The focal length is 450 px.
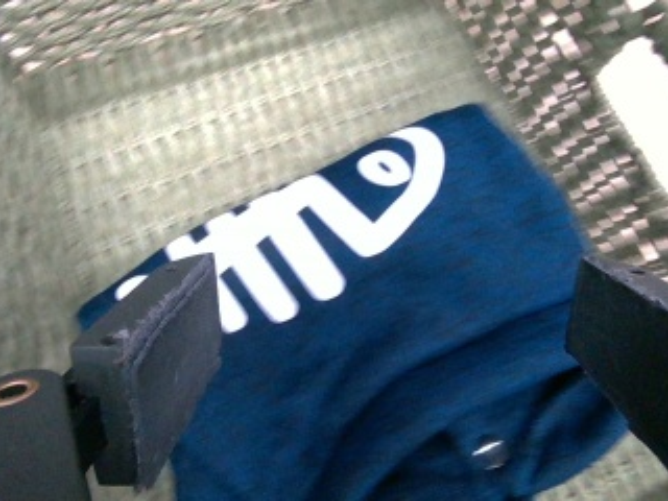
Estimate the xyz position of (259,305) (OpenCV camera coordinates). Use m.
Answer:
(-0.037, 0.028, 0.230)

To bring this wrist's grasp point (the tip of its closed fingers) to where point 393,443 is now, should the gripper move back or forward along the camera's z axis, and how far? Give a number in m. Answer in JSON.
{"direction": "forward", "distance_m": 0.085}

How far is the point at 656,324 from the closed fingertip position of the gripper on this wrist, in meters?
0.056

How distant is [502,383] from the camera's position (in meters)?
0.199

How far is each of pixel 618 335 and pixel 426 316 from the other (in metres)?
0.137

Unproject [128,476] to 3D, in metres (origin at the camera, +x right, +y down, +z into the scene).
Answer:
(-0.030, 0.034, 0.068)

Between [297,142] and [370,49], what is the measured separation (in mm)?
79

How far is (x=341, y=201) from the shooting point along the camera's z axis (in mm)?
240

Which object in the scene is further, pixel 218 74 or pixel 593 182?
pixel 218 74

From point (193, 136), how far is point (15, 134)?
0.271 ft

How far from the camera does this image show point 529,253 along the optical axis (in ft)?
0.744

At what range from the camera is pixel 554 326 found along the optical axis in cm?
20.9

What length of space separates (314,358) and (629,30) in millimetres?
194

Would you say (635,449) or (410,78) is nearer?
(635,449)

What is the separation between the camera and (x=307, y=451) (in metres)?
0.211

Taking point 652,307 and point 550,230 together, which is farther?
point 550,230

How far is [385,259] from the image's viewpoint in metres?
0.232

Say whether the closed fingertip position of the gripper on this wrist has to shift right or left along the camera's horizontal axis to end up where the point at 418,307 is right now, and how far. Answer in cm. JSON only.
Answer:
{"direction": "right", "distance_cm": 2.7}

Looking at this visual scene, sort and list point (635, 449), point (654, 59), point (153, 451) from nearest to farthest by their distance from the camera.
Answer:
point (153, 451)
point (654, 59)
point (635, 449)

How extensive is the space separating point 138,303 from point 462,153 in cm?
20.4

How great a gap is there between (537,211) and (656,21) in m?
0.098

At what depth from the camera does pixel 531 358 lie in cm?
20.3

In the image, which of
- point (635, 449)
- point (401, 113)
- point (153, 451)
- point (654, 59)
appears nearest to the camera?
point (153, 451)

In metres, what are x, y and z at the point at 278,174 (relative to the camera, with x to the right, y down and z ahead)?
(-0.030, -0.042, 0.254)

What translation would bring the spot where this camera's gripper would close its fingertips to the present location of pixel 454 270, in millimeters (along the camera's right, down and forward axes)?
(45, 2, 112)

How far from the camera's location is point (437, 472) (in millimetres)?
199

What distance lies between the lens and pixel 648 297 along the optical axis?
7.5cm
